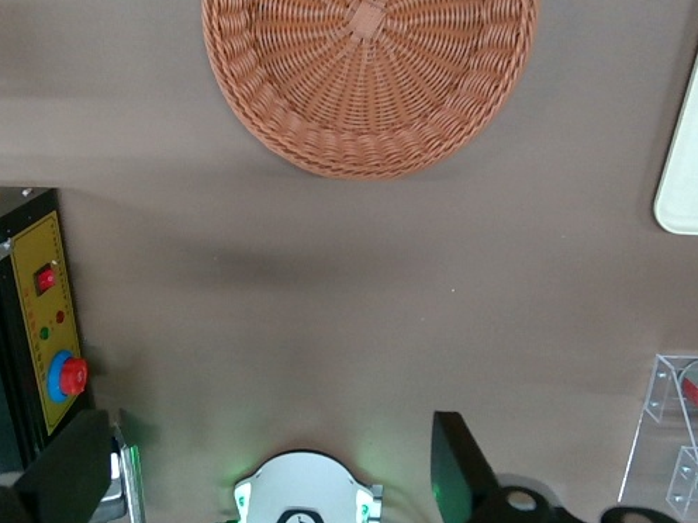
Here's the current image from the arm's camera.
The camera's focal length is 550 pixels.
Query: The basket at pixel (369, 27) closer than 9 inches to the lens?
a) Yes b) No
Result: b
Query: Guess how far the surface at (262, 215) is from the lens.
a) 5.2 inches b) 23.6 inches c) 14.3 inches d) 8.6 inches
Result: b
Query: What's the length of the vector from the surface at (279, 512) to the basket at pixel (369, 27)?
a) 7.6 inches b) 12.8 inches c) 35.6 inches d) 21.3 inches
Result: d
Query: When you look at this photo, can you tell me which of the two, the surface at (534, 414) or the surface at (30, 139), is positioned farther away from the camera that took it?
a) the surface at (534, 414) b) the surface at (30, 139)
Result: a
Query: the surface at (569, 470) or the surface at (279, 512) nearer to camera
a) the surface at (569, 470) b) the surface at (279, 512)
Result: b
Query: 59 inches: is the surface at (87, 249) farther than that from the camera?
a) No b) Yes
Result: a
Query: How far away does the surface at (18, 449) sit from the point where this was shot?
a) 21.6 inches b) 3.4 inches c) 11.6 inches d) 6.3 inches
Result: a
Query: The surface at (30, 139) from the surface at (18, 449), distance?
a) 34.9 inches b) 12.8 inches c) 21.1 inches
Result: b
